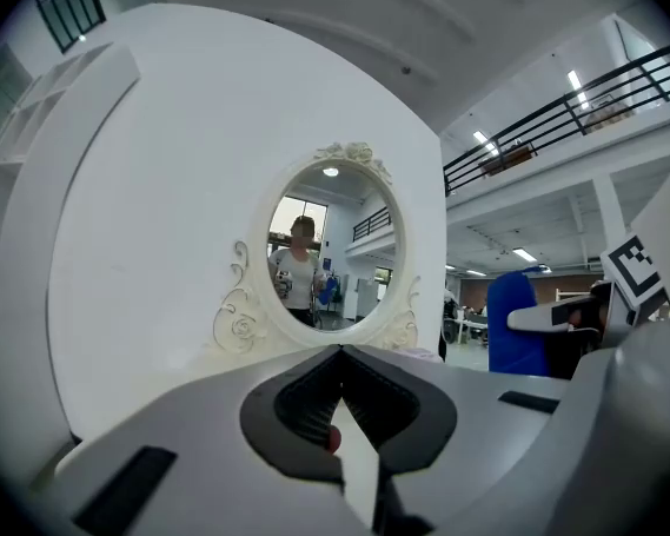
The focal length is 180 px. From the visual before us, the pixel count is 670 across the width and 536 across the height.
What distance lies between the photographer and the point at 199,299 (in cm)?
40.1

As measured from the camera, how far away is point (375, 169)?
571 millimetres

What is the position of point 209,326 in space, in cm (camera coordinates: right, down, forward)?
(-33.1, 15.8, 40.4)

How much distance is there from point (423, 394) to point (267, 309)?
0.462 meters

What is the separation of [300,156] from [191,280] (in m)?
0.486

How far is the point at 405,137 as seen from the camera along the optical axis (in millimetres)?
699

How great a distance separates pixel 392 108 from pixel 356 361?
110.2 cm

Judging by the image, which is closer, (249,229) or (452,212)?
(249,229)

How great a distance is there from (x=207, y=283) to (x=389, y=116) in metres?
1.022

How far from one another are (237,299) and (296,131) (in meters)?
0.566

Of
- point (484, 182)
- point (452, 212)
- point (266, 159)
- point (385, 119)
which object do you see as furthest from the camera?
point (452, 212)

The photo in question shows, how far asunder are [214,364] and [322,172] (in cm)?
66.8

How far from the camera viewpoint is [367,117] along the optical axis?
0.622 metres

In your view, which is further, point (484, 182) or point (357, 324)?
point (484, 182)

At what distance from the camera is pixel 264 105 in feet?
1.544

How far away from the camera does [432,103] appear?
8.736ft

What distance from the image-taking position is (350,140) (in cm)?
57.1

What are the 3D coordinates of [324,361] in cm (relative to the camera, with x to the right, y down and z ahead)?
(-0.6, 5.1, 9.1)

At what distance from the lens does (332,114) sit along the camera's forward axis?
55.6 centimetres

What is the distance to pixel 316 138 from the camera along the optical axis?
52.4 centimetres

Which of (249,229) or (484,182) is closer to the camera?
(249,229)

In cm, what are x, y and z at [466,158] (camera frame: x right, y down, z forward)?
(248.1, -203.8, 251.3)

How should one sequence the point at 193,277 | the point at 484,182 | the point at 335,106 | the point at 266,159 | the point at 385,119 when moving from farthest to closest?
the point at 484,182
the point at 385,119
the point at 335,106
the point at 266,159
the point at 193,277
